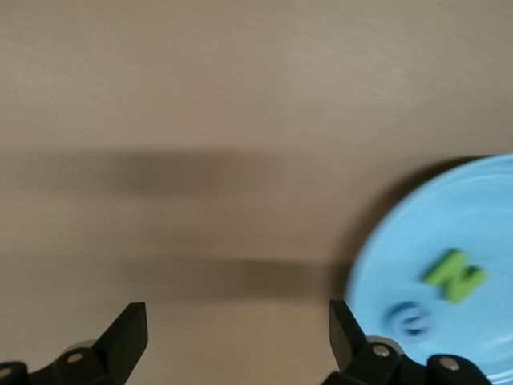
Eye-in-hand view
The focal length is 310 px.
how far in front of the tool tip is the blue plate seen at (462, 210), along the approach
In mm, please.
Answer: 44 mm
With depth held fixed, what translation aligns the gripper with the blue plate seen at (462, 210) (mm)?
Answer: right 146 mm, up 44 mm
